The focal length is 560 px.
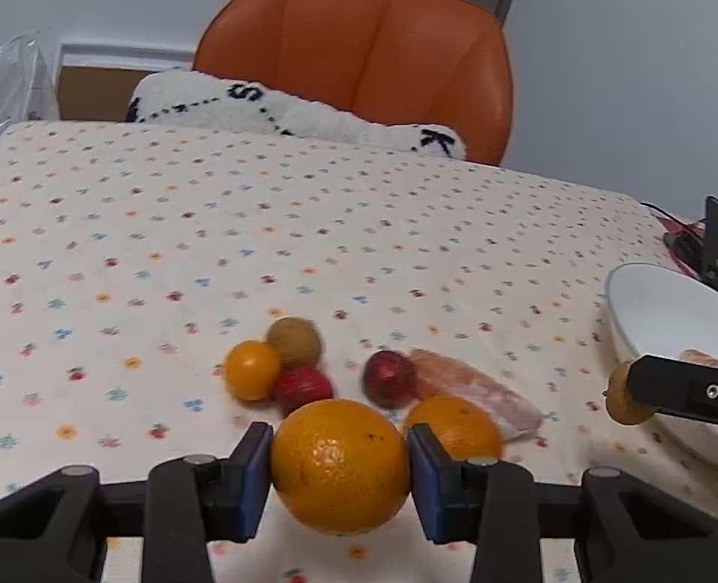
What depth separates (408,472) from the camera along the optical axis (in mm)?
135

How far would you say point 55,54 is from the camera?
1.349 m

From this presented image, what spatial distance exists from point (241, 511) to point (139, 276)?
211 millimetres

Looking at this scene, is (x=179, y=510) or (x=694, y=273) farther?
(x=694, y=273)

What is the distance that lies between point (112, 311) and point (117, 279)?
28 millimetres

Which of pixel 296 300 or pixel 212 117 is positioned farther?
pixel 212 117

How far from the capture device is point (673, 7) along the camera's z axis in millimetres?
1053

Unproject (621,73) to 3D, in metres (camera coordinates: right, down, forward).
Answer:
(0.669, -0.556, 1.237)

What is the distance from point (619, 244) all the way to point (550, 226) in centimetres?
8.4

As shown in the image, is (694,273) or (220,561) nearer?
(220,561)

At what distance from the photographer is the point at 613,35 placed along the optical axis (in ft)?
4.097

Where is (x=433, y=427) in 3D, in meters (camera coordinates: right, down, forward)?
(0.028, 0.051, 0.205)

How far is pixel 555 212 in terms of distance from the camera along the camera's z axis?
53.1cm

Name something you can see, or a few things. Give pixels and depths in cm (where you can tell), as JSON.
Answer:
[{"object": "orange chair", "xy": [363, 49], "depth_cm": 80.6}, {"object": "peeled citrus segment", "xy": [480, 393]}, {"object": "brown fruit", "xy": [294, 342], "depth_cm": 24.3}, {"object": "white cushion", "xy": [297, 115], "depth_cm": 73.2}, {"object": "small orange fruit", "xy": [252, 369], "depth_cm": 22.3}]

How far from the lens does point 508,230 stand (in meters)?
0.459

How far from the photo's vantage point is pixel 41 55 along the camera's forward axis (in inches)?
48.11

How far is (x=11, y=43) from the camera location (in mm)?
1128

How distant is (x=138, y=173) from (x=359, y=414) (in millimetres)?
303
